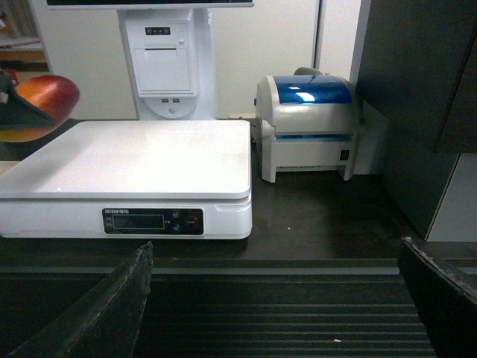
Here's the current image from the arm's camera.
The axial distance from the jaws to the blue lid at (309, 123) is 419 mm.
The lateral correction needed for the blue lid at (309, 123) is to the right.
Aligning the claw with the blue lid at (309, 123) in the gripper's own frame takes 93 mm to the right and 94 mm down.
